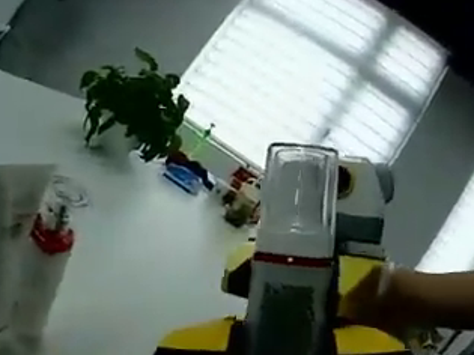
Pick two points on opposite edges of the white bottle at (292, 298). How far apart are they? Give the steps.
Real span ≈ 2.8 cm
Edges: (247, 295), (328, 302)
Span in the image = sqrt((328 - 247)^2 + (302 - 295)^2) = 81 px
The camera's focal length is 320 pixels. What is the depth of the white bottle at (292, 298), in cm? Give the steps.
Depth = focal length * real span / span in the image = 320 * 2.8 / 81 = 11.1 cm
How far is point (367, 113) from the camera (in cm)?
241.7
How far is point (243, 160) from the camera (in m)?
2.448
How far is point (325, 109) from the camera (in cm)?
243.1
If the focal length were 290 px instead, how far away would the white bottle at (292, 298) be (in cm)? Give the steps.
Depth = focal length * real span / span in the image = 290 * 2.8 / 81 = 10.0 cm
